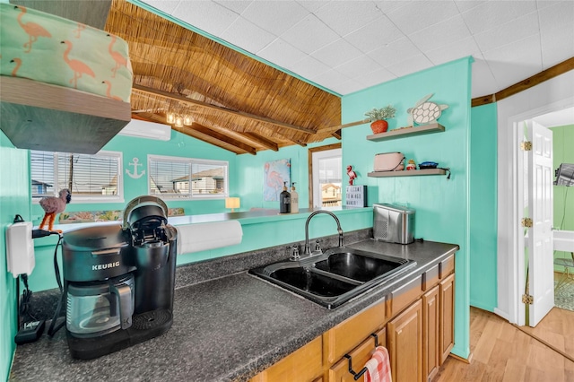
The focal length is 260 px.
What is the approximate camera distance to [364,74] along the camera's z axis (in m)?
2.18

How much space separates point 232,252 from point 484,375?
6.55 ft

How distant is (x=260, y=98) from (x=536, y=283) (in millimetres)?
3261

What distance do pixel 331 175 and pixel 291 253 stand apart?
3.36 m

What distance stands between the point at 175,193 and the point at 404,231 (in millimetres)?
5223

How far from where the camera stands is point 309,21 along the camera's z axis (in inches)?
58.8

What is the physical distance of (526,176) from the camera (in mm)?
2406

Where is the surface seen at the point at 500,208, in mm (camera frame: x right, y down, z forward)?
(2128, 174, 2559)

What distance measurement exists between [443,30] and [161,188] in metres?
5.65

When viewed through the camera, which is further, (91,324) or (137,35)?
(137,35)

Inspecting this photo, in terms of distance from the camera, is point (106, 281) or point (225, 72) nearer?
point (106, 281)

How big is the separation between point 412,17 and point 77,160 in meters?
5.68

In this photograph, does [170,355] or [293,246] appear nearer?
[170,355]

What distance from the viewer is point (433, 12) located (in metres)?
1.43

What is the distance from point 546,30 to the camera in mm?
1592

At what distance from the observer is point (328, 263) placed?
64.3 inches

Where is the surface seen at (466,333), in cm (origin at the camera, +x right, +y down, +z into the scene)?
(137, 108, 196)

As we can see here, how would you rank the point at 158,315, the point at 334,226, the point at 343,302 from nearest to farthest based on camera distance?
the point at 158,315, the point at 343,302, the point at 334,226

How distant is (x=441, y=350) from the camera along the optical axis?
5.73ft

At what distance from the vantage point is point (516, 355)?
2004 millimetres

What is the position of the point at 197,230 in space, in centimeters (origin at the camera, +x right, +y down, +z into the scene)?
(-38, 17, 110)

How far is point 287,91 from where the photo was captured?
8.67 feet

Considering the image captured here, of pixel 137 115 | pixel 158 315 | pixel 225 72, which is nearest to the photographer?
pixel 158 315
